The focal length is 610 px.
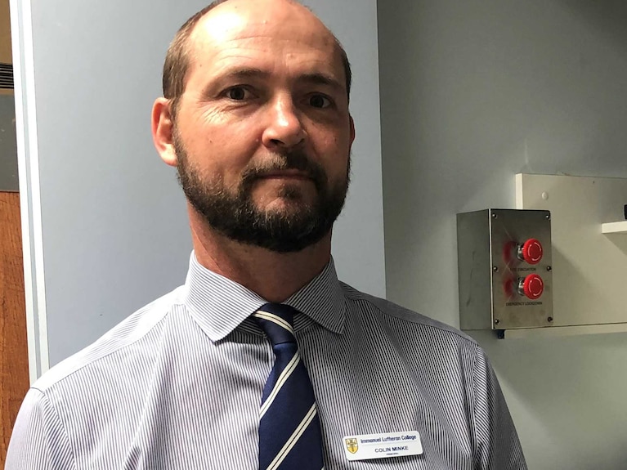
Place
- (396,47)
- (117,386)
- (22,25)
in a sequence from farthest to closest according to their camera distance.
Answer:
(396,47) → (22,25) → (117,386)

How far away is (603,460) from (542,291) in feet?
1.72

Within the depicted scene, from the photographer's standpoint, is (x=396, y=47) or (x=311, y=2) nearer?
(x=311, y=2)

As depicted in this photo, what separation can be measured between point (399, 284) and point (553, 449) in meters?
0.60

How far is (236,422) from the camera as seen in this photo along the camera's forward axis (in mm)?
740

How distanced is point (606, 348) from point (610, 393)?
118 mm

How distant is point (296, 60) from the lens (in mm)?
778

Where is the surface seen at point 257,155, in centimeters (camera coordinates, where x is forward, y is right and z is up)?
(74, -7, 10)

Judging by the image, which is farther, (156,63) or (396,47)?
(396,47)

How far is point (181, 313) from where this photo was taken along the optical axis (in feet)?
2.70

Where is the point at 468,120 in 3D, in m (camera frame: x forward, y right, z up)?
(1.49, 0.38, 0.28)

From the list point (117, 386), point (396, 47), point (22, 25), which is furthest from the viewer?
point (396, 47)

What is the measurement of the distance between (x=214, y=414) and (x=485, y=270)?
870 mm

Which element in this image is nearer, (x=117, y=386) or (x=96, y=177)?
(x=117, y=386)

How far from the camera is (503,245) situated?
1420 mm

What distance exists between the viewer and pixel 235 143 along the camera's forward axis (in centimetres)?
74

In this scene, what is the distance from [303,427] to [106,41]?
0.67 m

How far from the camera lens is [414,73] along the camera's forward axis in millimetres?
1433

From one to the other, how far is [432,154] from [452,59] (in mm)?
244

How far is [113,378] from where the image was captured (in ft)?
2.50

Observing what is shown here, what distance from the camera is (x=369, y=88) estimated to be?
3.74 feet

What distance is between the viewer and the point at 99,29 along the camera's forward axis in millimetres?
967

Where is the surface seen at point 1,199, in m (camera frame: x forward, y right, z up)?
(1.07, -0.55, 0.06)
